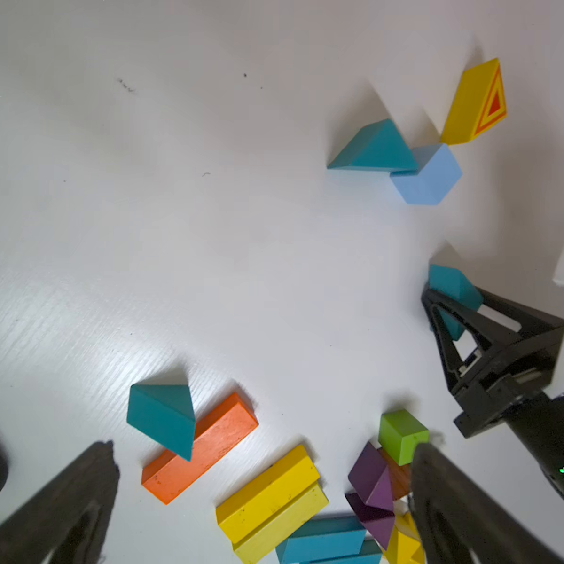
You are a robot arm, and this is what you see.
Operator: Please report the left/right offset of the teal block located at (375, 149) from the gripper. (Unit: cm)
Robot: The left-right offset of the teal block located at (375, 149) with respect to the end effector is 7.2 cm right.
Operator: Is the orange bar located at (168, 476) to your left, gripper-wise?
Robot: yes
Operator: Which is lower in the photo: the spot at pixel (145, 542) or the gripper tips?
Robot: In the photo, the spot at pixel (145, 542) appears lower than the gripper tips.
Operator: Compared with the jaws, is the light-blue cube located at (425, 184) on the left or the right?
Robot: The light-blue cube located at (425, 184) is positioned to the gripper's right.
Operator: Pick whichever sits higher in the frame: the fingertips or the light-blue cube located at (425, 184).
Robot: The light-blue cube located at (425, 184) is higher in the frame.
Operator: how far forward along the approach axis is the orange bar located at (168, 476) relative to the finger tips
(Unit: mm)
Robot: The orange bar located at (168, 476) lies ahead of the gripper tips, along the gripper axis, by 83 mm.
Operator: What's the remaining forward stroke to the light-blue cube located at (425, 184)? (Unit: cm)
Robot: The forward offset of the light-blue cube located at (425, 184) from the gripper's fingertips along the gripper's axis is 16.4 cm.
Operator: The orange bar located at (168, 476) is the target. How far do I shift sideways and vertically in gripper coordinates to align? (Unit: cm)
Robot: To line the gripper up with the orange bar located at (168, 476) in its own frame, it should move 6.9 cm left and 13.7 cm down.
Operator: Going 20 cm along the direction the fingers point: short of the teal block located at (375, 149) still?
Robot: no
